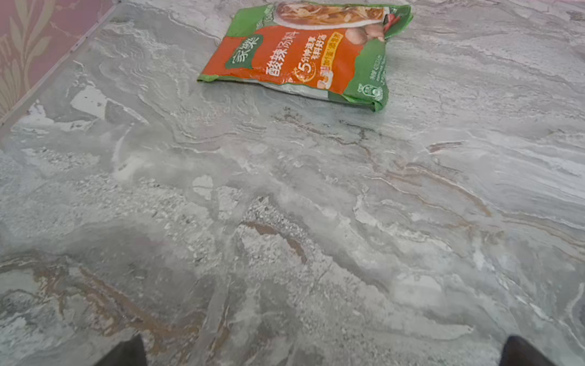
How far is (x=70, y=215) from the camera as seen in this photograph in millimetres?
203

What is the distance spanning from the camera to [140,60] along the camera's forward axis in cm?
28.4

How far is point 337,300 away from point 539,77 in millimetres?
230

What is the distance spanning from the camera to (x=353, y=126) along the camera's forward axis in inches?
9.27

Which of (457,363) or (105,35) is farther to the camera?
(105,35)

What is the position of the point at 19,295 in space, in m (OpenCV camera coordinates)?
(-0.121, 0.046, 0.179)

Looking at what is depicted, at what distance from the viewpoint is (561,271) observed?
0.569 feet

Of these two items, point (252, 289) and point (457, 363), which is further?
point (252, 289)

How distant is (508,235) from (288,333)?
4.78 inches

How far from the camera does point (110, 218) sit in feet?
0.662

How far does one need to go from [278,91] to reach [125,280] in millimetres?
145

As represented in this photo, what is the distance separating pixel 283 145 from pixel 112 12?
0.734 ft

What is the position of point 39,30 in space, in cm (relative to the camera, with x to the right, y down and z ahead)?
(-22.8, -13.1, 34.1)

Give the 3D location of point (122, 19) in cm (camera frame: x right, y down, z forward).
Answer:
(-14.6, -13.4, 32.1)

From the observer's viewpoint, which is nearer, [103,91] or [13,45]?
[103,91]

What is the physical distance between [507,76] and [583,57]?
0.258 feet

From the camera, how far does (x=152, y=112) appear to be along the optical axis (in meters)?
0.249

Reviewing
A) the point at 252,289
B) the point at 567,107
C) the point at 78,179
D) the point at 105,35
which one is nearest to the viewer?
the point at 252,289

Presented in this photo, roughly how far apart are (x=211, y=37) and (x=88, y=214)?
16.6 cm

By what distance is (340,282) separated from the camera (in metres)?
0.175

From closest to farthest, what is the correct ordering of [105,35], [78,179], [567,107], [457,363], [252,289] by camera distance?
[457,363] < [252,289] < [78,179] < [567,107] < [105,35]

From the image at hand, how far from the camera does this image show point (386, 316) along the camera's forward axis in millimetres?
166

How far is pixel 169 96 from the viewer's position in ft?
0.845
